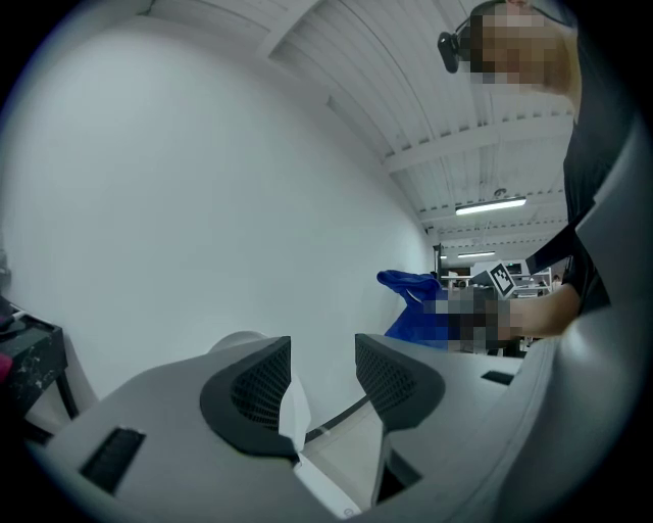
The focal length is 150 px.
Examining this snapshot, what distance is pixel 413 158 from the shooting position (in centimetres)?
159.8

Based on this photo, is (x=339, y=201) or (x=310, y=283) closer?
(x=310, y=283)

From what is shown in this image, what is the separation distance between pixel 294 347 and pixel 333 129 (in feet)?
5.419

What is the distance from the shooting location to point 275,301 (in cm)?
58.2

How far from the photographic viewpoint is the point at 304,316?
667 mm

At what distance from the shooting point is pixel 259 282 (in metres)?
0.548

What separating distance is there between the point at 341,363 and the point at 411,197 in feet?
9.678

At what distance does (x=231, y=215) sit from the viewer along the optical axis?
19.71 inches

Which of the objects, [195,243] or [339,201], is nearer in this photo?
[195,243]

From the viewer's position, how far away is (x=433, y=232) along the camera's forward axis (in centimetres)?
367.5

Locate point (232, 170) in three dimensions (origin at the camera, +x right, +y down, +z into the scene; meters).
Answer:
(-0.383, -0.366, 0.511)

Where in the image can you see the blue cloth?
(413, 305)

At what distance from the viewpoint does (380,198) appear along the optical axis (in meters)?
1.546

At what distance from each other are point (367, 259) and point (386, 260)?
1.118ft

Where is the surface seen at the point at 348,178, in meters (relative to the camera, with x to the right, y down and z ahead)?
(0.171, -0.663, 1.144)

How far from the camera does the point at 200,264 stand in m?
0.410

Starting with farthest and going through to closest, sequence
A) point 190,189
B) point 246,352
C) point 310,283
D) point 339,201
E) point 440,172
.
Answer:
point 440,172 → point 339,201 → point 310,283 → point 190,189 → point 246,352

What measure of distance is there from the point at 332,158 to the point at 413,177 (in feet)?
5.903
